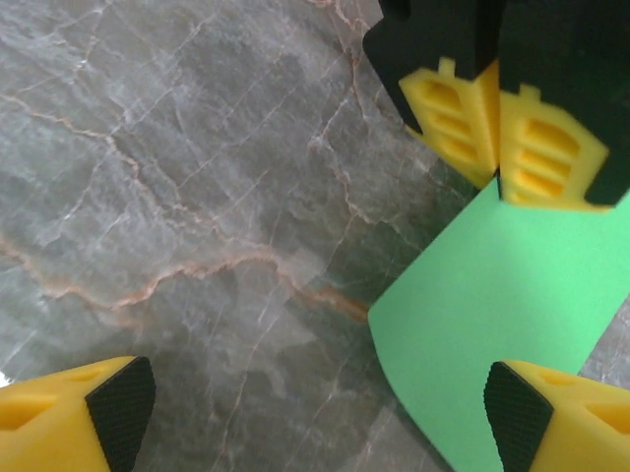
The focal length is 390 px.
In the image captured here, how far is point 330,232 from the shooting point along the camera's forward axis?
12.3 centimetres

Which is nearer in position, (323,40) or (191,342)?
(191,342)

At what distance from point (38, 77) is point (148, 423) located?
9.6cm

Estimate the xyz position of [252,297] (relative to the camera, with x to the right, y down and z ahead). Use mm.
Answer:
(-19, 19, 113)

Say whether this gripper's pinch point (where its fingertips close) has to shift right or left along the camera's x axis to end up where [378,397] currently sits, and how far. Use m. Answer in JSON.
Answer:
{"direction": "right", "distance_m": 0.018}

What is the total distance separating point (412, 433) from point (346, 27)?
0.140 m

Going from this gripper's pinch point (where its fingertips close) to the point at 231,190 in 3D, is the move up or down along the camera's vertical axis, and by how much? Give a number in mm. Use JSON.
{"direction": "up", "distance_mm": 48}

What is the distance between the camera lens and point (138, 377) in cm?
8.8

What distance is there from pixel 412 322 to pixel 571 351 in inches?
2.57

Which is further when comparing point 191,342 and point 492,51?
point 191,342

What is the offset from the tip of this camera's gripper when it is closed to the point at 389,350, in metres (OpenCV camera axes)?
(0.022, 0.002, 0.027)

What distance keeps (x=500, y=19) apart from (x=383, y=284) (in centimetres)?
8.3

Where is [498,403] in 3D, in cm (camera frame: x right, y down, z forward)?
(4.2, 4.0, 8.9)

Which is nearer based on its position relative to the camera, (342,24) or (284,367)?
(284,367)

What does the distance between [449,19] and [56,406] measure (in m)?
0.095

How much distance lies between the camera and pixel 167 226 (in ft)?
0.355

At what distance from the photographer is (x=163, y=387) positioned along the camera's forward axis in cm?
10.2

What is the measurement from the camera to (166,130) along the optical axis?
0.112 metres

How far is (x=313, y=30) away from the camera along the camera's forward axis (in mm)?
133

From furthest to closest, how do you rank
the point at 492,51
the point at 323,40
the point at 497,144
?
1. the point at 323,40
2. the point at 497,144
3. the point at 492,51

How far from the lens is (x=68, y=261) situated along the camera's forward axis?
0.325 ft

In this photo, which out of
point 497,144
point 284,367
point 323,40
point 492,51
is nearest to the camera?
point 492,51

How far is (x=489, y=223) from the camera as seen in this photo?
0.125 metres

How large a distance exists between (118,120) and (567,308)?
0.161 meters

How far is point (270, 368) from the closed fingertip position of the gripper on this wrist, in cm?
2.3

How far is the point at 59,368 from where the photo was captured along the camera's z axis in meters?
0.095

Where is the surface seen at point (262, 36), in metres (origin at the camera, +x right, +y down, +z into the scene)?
(-0.019, -0.065, 0.126)
